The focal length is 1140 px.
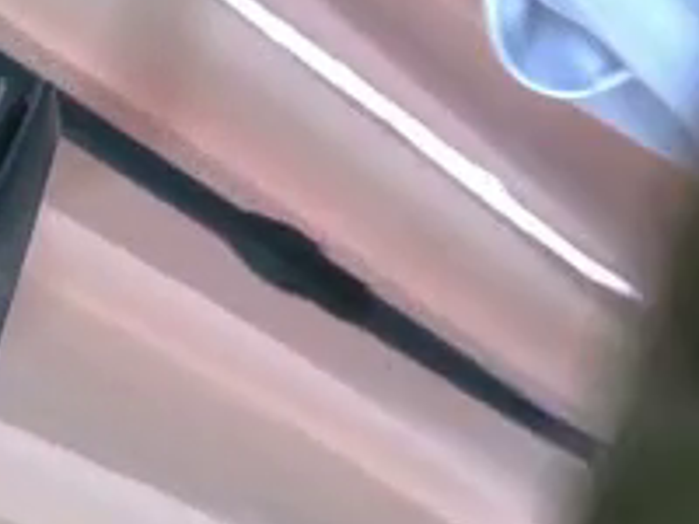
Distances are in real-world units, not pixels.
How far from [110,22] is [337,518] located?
0.582 meters

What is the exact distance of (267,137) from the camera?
3.089 ft

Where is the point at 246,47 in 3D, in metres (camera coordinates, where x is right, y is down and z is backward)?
(-0.081, -0.170, -0.885)

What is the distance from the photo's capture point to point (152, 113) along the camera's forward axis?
90.0 cm

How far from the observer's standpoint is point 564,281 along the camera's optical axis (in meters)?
1.129

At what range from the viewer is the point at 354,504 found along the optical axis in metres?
1.194

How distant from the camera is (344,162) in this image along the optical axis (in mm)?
975

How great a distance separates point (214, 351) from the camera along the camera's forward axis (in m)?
1.025

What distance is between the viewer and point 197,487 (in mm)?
1079

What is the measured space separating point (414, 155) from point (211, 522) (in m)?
0.402

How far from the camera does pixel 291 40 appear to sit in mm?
894

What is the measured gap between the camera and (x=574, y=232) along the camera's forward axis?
1.113 m

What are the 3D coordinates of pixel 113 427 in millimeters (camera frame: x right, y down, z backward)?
(-204, 141, -1009)

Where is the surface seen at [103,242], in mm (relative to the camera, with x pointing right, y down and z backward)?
(-198, -18, -925)
